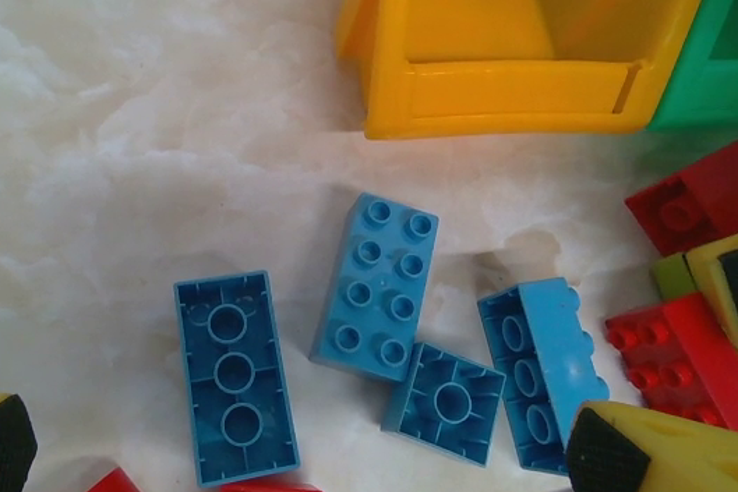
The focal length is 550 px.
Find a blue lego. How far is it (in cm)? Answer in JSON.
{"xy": [444, 407], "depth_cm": 18.9}
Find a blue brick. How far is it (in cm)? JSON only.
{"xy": [242, 423], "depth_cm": 17.5}
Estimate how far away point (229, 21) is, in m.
0.247
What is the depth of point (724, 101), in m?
0.217
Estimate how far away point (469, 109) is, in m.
0.207
